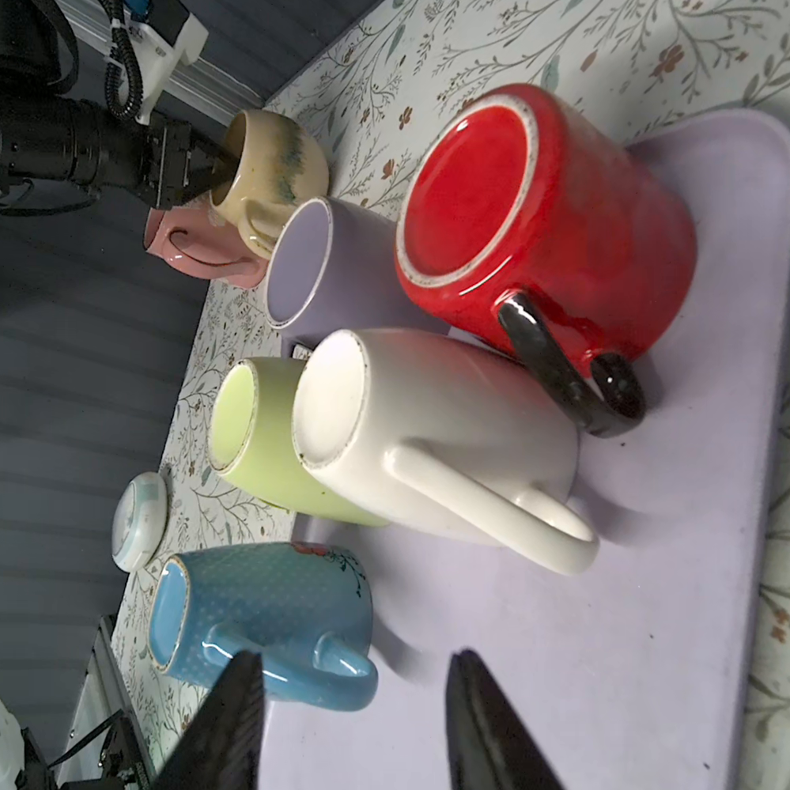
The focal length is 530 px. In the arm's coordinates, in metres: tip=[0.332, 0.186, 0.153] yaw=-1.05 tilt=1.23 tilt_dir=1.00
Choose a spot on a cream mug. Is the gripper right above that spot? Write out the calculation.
Cream mug: at (432, 433)
Going straight down, the gripper lands at: (695, 687)
Gap right in the picture ≈ -0.032 m
Gap up in the picture ≈ 0.073 m
Picture right, in the arm's axes = (cos(yaw), sin(yaw)) = (cos(-1.05), sin(-1.05)) = (0.498, -0.867)
Picture up, in the arm's axes = (-sin(yaw), cos(yaw)) = (0.867, 0.498)
Move = gap right * picture right + gap up * picture up = -0.032 * (0.498, -0.867) + 0.073 * (0.867, 0.498) = (0.047, 0.064) m
Goal = tip + move = (0.332, 0.186) + (0.047, 0.064) = (0.379, 0.250) m
Distance to move = sqrt(0.047^2 + 0.064^2) = 0.079 m
Lined up (within 0.02 m)? 0.079 >= 0.02, so no
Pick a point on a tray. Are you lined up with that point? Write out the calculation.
Tray: at (617, 651)
Going straight down, the gripper lands at: (695, 687)
Gap right in the picture ≈ -0.024 m
Gap up in the picture ≈ 0.011 m
Picture right, in the arm's axes = (cos(yaw), sin(yaw)) = (cos(-1.05), sin(-1.05)) = (0.498, -0.867)
Picture up, in the arm's axes = (-sin(yaw), cos(yaw)) = (0.867, 0.498)
Move = gap right * picture right + gap up * picture up = -0.024 * (0.498, -0.867) + 0.011 * (0.867, 0.498) = (-0.002, 0.026) m
Goal = tip + move = (0.332, 0.186) + (-0.002, 0.026) = (0.330, 0.212) m
Distance to move = sqrt((-0.002)^2 + 0.026^2) = 0.026 m
Lined up (within 0.02 m)? 0.026 >= 0.02, so no
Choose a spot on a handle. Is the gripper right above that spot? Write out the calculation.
Handle: at (533, 522)
Going straight down, the gripper lands at: (695, 687)
Gap right in the picture ≈ -0.017 m
Gap up in the picture ≈ 0.045 m
Picture right, in the arm's axes = (cos(yaw), sin(yaw)) = (cos(-1.05), sin(-1.05)) = (0.498, -0.867)
Picture up, in the arm's axes = (-sin(yaw), cos(yaw)) = (0.867, 0.498)
Move = gap right * picture right + gap up * picture up = -0.017 * (0.498, -0.867) + 0.045 * (0.867, 0.498) = (0.031, 0.037) m
Goal = tip + move = (0.332, 0.186) + (0.031, 0.037) = (0.363, 0.223) m
Distance to move = sqrt(0.031^2 + 0.037^2) = 0.048 m
Lined up (within 0.02 m)? 0.048 >= 0.02, so no
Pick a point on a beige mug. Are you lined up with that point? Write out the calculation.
Beige mug: at (285, 170)
Going straight down, the gripper lands at: (695, 687)
Gap right in the picture ≈ -0.191 m
Gap up in the picture ≈ 0.362 m
Picture right, in the arm's axes = (cos(yaw), sin(yaw)) = (cos(-1.05), sin(-1.05)) = (0.498, -0.867)
Picture up, in the arm's axes = (-sin(yaw), cos(yaw)) = (0.867, 0.498)
Move = gap right * picture right + gap up * picture up = -0.191 * (0.498, -0.867) + 0.362 * (0.867, 0.498) = (0.219, 0.346) m
Goal = tip + move = (0.332, 0.186) + (0.219, 0.346) = (0.551, 0.532) m
Distance to move = sqrt(0.219^2 + 0.346^2) = 0.409 m
Lined up (within 0.02 m)? 0.409 >= 0.02, so no
